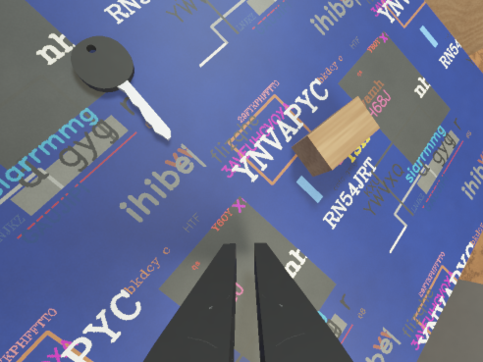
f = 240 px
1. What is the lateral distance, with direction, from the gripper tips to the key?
0.06 meters to the left to line up with the key.
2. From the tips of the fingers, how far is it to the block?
The fingertips are 0.08 meters from the block.
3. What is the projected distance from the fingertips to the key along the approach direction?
About 0.03 meters.
